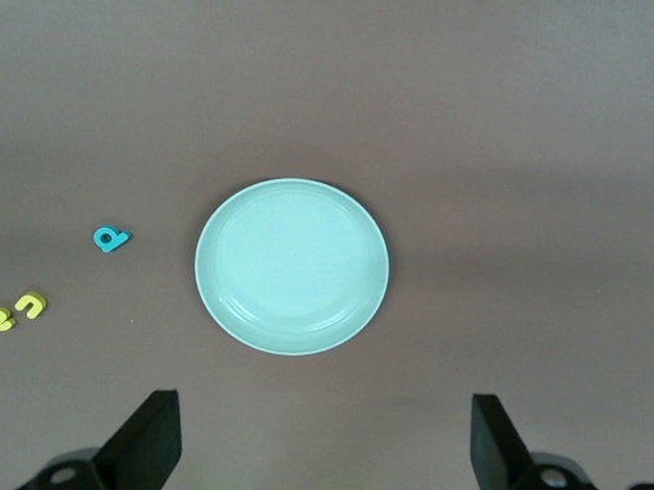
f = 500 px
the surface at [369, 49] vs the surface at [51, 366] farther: The surface at [51, 366].
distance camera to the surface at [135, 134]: 49.2 centimeters.
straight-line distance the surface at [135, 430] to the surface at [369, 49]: 41.5 centimeters.
